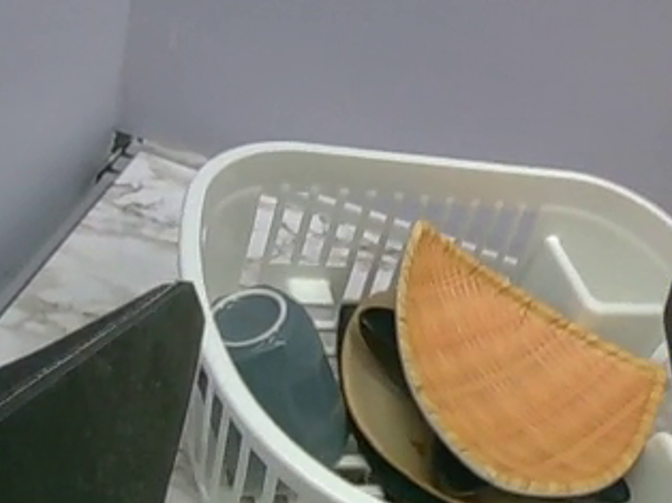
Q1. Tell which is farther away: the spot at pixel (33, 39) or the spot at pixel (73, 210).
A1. spot at pixel (73, 210)

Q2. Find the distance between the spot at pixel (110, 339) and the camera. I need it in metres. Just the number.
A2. 0.122

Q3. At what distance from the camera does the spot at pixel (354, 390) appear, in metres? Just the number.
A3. 0.567

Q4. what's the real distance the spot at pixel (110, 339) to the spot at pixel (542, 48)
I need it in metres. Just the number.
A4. 0.669

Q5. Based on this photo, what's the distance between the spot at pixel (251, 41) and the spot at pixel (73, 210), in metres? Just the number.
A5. 0.223

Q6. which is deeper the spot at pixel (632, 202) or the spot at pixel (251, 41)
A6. spot at pixel (251, 41)

